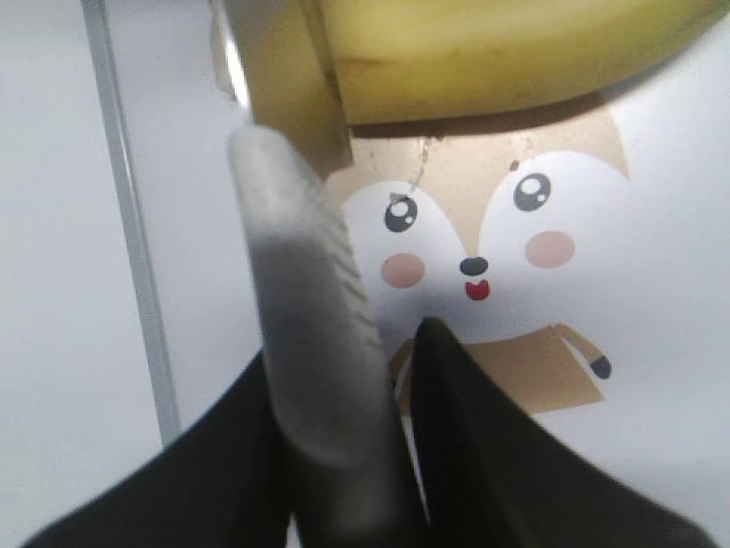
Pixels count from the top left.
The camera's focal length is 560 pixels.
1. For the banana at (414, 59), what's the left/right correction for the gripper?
14 millimetres right, approximately.
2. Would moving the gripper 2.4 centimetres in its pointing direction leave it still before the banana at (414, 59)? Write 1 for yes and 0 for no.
1
